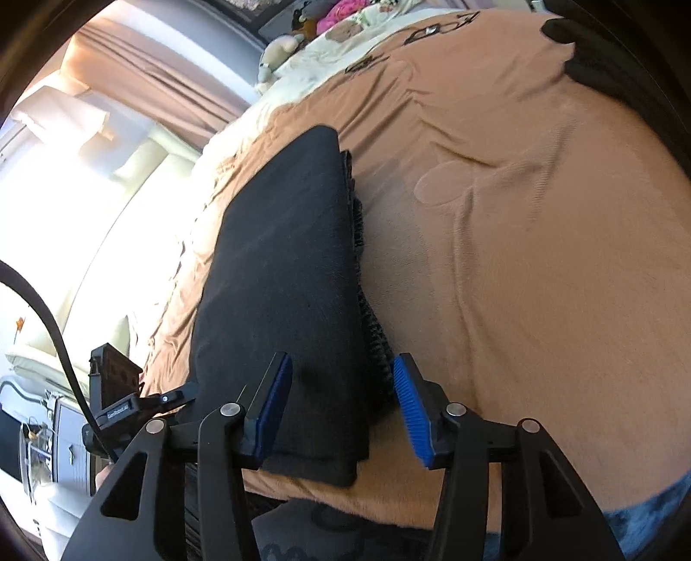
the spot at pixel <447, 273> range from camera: 163 millimetres
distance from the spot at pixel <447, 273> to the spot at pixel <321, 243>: 82 millimetres
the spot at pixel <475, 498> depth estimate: 42 millimetres
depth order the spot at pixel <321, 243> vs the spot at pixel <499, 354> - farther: The spot at pixel <321, 243>
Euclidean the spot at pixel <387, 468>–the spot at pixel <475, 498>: 99 millimetres
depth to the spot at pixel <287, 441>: 131 millimetres
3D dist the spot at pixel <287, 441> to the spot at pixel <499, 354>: 123 millimetres
